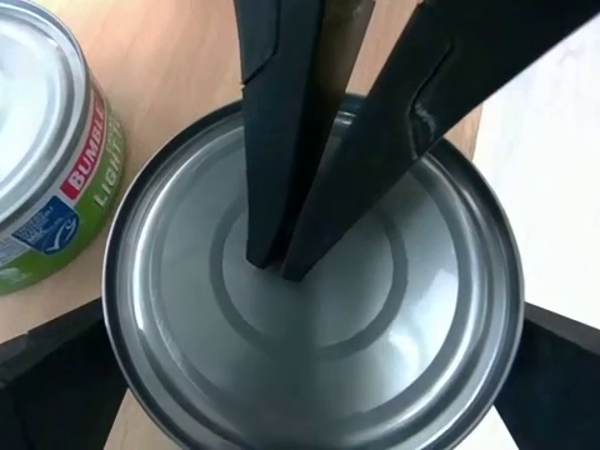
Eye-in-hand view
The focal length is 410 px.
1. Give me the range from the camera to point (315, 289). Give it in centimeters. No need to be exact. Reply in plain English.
In this image, the depth of point (315, 289) is roughly 8 centimeters.
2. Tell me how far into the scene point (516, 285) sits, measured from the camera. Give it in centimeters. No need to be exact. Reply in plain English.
Point (516, 285) has a depth from the camera of 8 centimeters.
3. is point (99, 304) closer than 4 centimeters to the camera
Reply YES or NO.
NO
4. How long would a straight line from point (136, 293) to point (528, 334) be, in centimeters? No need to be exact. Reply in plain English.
The 3D distance between point (136, 293) and point (528, 334) comes to 8 centimeters.
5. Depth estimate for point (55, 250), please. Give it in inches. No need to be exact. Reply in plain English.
Point (55, 250) lies at roughly 4 inches from the camera.
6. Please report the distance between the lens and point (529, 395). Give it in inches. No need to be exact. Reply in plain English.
Point (529, 395) is at a depth of 3 inches.
